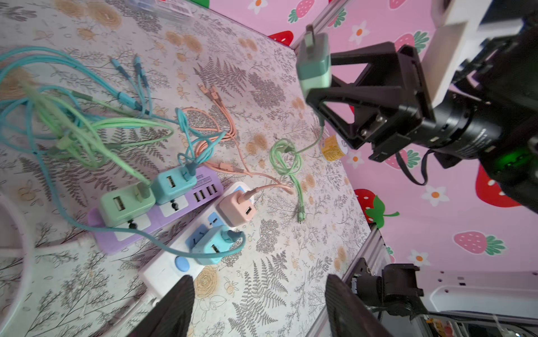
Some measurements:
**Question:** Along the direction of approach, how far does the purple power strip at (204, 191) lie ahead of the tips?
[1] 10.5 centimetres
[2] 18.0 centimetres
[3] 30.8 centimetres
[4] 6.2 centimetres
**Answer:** 2

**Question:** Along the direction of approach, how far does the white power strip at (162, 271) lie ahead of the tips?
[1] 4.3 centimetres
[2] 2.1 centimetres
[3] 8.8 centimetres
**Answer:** 3

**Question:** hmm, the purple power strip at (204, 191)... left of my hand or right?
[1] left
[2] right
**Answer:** 1

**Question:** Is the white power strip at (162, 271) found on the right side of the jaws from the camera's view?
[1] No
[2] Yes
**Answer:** 1

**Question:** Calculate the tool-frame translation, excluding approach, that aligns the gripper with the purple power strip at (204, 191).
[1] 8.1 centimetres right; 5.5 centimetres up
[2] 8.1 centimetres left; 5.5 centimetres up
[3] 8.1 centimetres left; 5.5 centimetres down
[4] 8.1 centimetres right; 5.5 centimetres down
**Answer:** 3

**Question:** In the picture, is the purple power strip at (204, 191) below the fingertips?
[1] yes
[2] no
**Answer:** 2

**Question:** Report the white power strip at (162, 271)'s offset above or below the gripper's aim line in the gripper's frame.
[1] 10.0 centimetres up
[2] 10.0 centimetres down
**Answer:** 2

